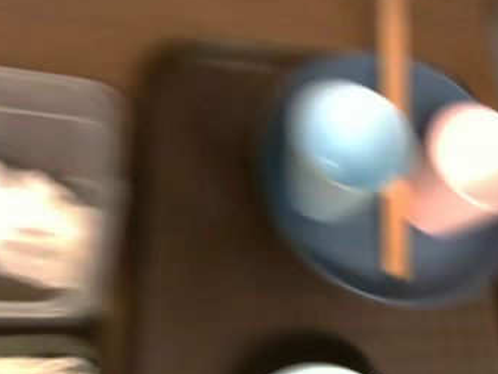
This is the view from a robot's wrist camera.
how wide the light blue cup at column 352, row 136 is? around 8.4 centimetres
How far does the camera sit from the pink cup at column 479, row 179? around 34.3 centimetres
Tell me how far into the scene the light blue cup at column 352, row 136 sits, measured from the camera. around 32.9 centimetres
